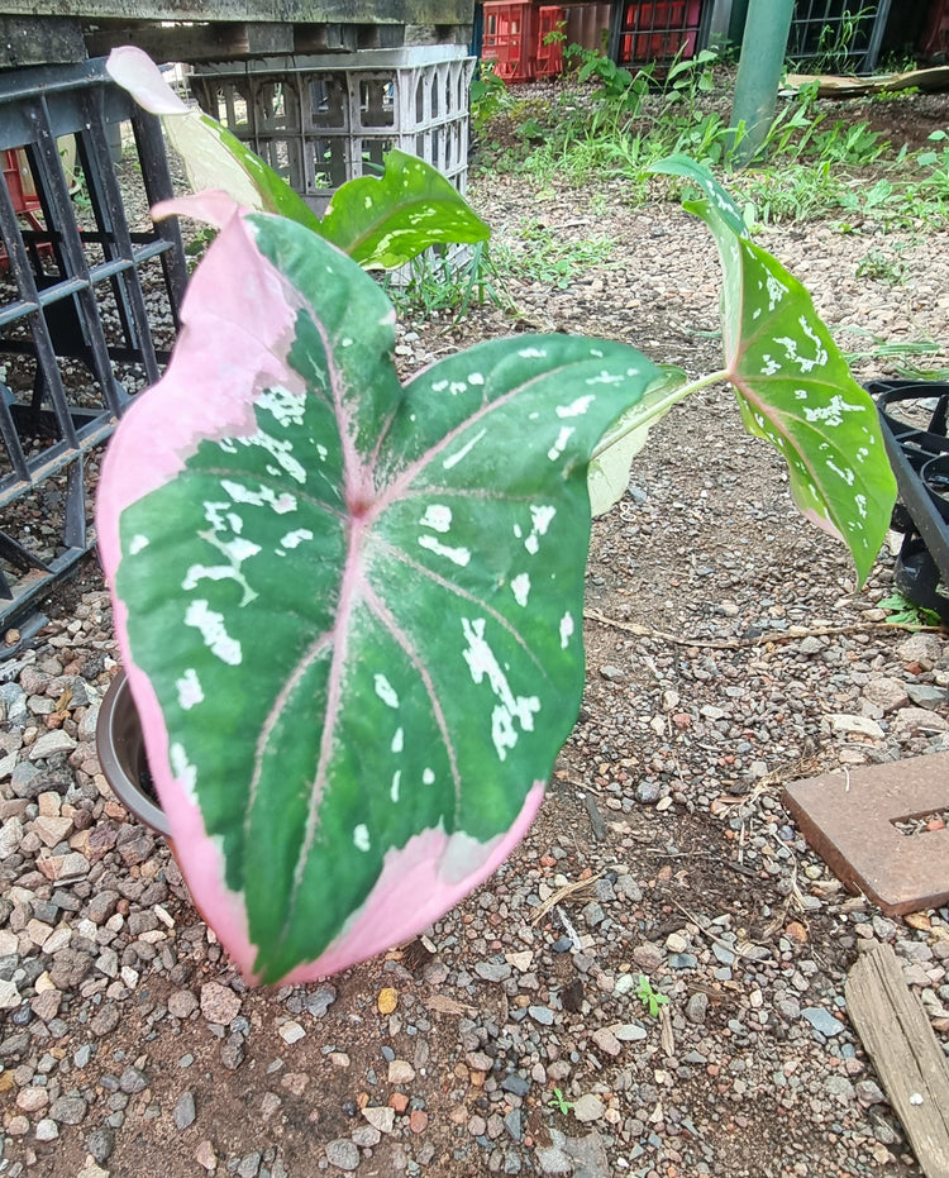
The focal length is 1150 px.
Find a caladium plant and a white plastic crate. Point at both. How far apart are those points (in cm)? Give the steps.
Caladium plant: at (395, 572), depth ≈ 38.5 cm
White plastic crate: at (346, 111), depth ≈ 145.8 cm
Offset across the image ≈ 61.4 cm
Depth offset = 145.8 − 38.5 = 107.3 cm
Total distance = √(offset across the image² + depth offset²) = √(61.4² + 107.3²) = 123.6 cm
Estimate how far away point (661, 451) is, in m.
1.247
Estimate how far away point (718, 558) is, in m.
1.053
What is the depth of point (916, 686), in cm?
86.6
